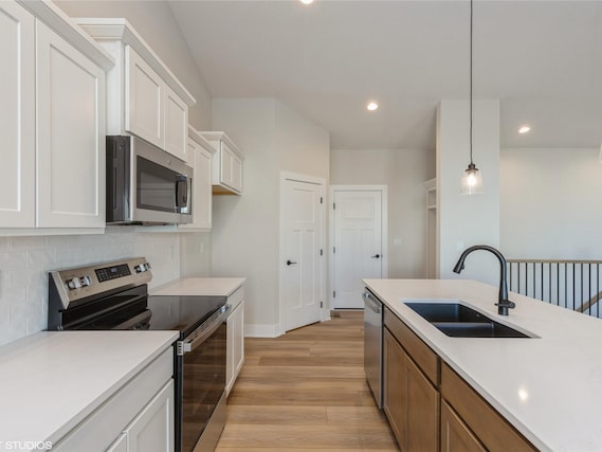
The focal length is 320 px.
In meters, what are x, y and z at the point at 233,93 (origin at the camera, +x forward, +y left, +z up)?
(3.91, 0.82, 1.62)

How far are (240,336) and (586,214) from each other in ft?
18.6

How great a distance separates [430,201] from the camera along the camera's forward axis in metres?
5.09

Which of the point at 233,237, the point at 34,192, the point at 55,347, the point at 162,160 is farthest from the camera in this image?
the point at 233,237

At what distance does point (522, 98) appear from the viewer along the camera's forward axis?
3739 millimetres

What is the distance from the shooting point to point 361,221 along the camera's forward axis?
17.5 feet

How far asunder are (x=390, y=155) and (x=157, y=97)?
4.32m

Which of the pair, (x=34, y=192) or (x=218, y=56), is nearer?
(x=34, y=192)

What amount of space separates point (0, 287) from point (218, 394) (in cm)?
126

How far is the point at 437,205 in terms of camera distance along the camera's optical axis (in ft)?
12.6

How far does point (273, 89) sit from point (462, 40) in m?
2.04

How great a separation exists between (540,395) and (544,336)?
59 cm

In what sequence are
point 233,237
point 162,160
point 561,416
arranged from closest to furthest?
point 561,416 → point 162,160 → point 233,237

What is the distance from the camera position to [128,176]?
4.64ft

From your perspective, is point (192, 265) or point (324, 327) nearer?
point (192, 265)

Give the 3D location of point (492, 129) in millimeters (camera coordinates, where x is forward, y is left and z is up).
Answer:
(3690, -2240, 1125)

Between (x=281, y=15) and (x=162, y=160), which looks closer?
(x=162, y=160)

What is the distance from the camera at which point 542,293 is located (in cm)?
435

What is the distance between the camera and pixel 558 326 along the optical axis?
4.72ft

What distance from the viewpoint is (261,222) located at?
3983 mm

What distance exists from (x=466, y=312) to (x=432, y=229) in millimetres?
3397

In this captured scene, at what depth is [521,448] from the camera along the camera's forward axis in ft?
2.52

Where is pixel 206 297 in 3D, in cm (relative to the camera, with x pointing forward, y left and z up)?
(215, 63, -48)
